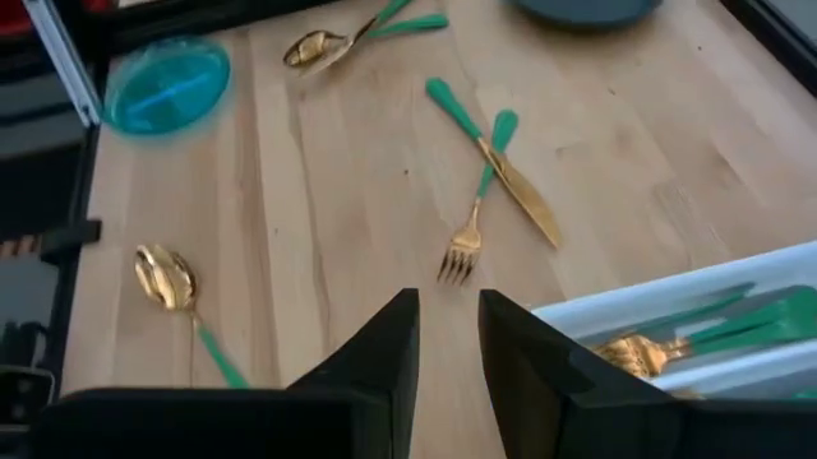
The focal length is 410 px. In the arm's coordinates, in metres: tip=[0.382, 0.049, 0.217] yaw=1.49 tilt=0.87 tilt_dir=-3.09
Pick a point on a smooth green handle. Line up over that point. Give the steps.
Smooth green handle: at (438, 88)
Going straight down, the gripper lands at: (473, 401)
Gap right in the image ≈ -0.015 m
Gap up in the image ≈ 0.311 m
Image right, in the arm's axes = (cos(yaw), sin(yaw)) = (cos(1.49), sin(1.49)) = (0.081, 0.997)
Image up, in the arm's axes = (-sin(yaw), cos(yaw)) = (-0.997, 0.081)
Move = gap right · image right + gap up · image up = -0.015 · (0.081, 0.997) + 0.311 · (-0.997, 0.081) = (-0.311, 0.010) m
Target = tip + move = (0.382, 0.049) + (-0.311, 0.010) = (0.071, 0.059) m
Distance to move = √((-0.311)² + 0.010²) = 0.311 m
Lined up to begin with (within 0.02 m)? 0.311 ≥ 0.02, so no
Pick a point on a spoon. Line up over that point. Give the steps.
Spoon: at (166, 276)
Going straight down, the gripper lands at: (473, 401)
Gap right in the image ≈ -0.254 m
Gap up in the image ≈ 0.100 m
Image right, in the arm's axes = (cos(yaw), sin(yaw)) = (cos(1.49), sin(1.49)) = (0.081, 0.997)
Image up, in the arm's axes = (-sin(yaw), cos(yaw)) = (-0.997, 0.081)
Move = gap right · image right + gap up · image up = -0.254 · (0.081, 0.997) + 0.100 · (-0.997, 0.081) = (-0.120, -0.245) m
Target = tip + move = (0.382, 0.049) + (-0.120, -0.245) = (0.262, -0.196) m
Distance to move = √((-0.120)² + (-0.245)²) = 0.273 m
Lined up to begin with (within 0.02 m)? 0.273 ≥ 0.02, so no
